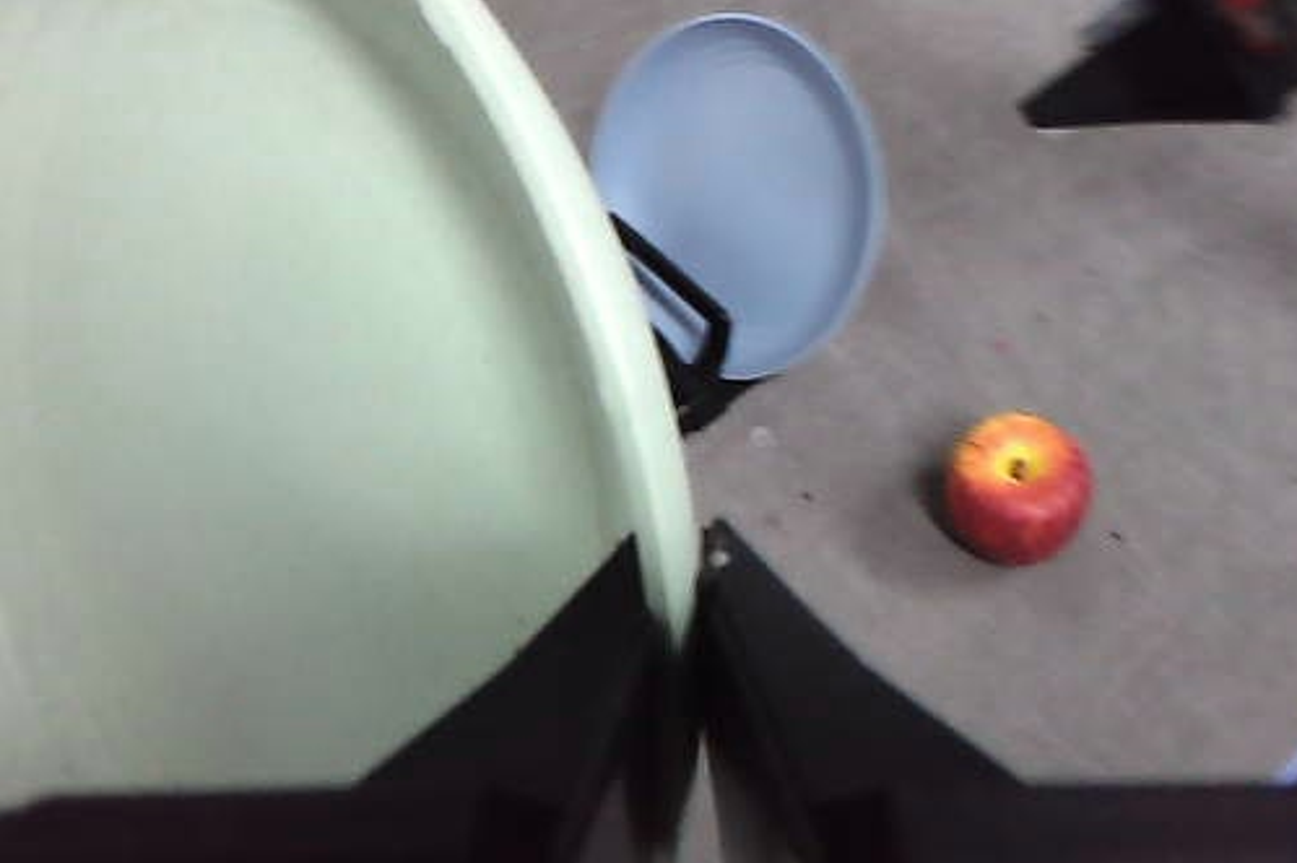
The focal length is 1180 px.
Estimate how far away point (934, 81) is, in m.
0.853
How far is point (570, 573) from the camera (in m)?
0.152
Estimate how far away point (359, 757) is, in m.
0.181
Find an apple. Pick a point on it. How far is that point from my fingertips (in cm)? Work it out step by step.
Where the fingertips would meet: pixel (691, 607), depth ≈ 12.3 cm
Apple: pixel (1017, 476), depth ≈ 59.0 cm
Forward = object depth − fingertip depth = 59.0 − 12.3 = 46.7 cm
Right of the fingertips ≈ 16.6 cm
Down from the fingertips ≈ 4.7 cm
Distance = √(forward² + right² + down²) = √(46.7² + 16.6² + 4.7²) = 49.8 cm
